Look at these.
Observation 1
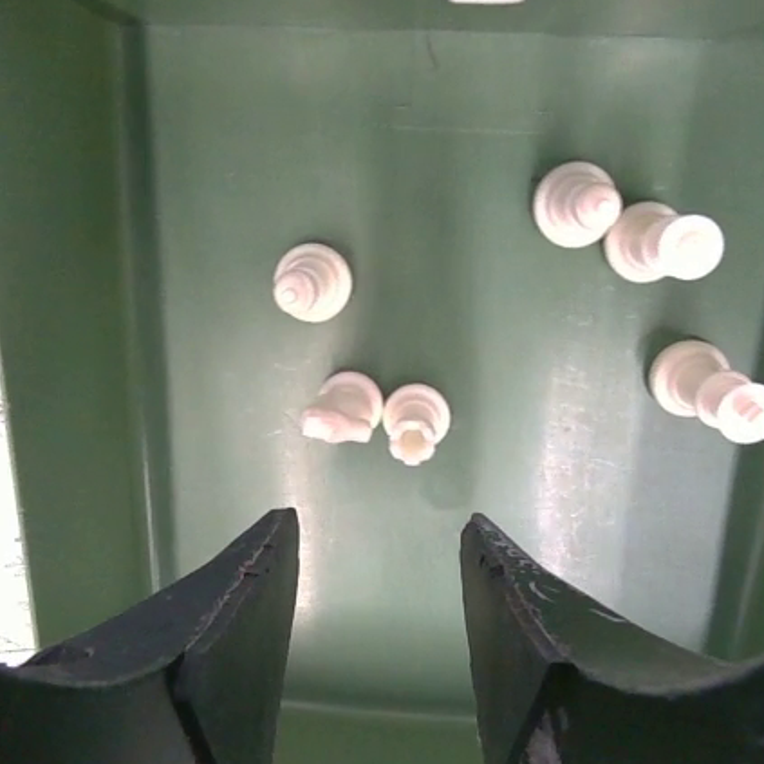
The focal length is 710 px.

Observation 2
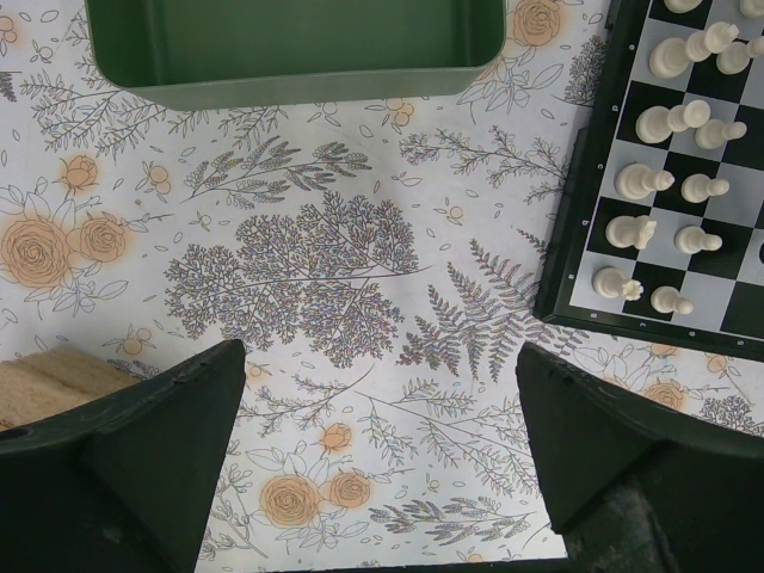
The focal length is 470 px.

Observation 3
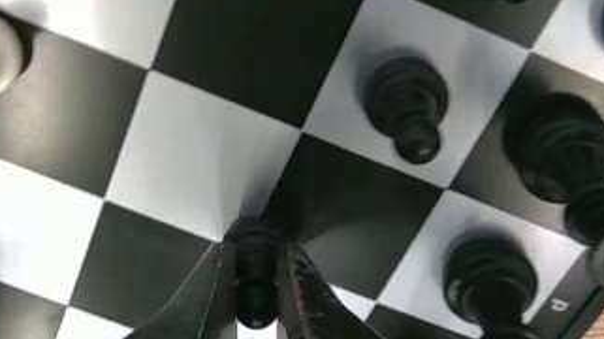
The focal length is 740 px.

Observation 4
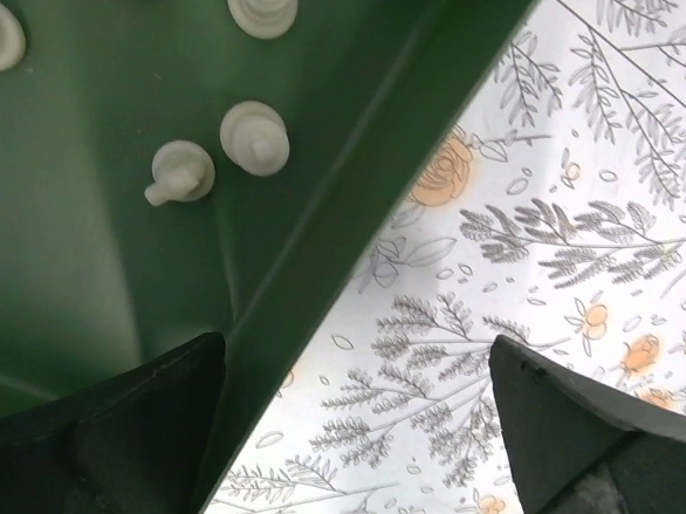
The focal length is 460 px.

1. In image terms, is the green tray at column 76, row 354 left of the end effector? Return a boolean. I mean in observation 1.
true
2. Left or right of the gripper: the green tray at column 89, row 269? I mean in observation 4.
left
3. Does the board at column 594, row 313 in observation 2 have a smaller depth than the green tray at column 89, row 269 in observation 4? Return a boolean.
false
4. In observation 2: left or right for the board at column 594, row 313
right
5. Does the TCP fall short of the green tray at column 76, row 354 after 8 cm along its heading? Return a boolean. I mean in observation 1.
false
